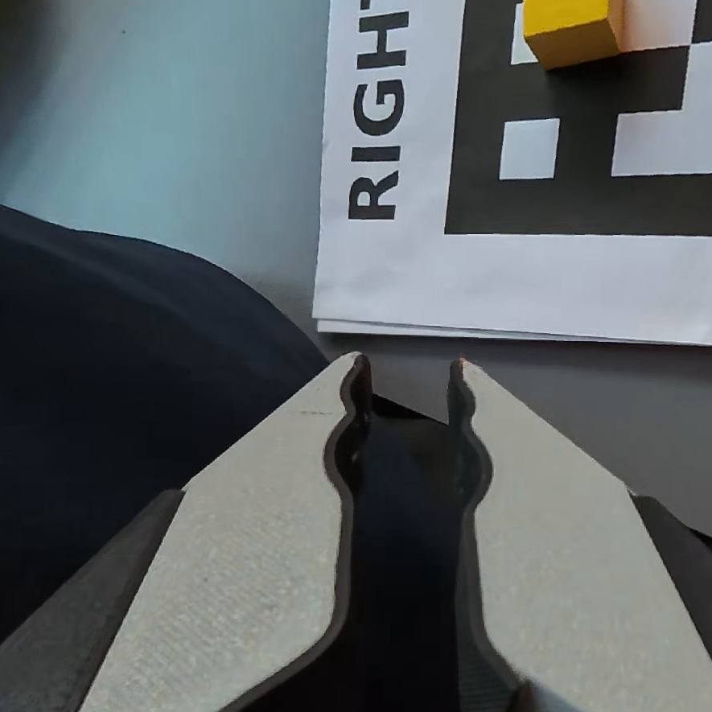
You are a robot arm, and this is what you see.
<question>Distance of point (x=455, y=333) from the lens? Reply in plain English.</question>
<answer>Approximately 23.4 cm.</answer>
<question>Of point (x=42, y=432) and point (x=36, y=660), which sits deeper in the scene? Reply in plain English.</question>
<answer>Point (x=42, y=432) is deeper.</answer>
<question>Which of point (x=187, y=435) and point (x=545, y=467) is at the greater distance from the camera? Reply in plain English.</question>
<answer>Looks like point (x=187, y=435).</answer>
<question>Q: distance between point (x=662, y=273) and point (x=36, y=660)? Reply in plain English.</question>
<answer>19.5 cm</answer>
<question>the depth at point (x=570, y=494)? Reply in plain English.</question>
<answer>The depth is 9.1 cm.</answer>
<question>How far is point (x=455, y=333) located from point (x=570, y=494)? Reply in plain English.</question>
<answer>About 14.6 cm apart.</answer>
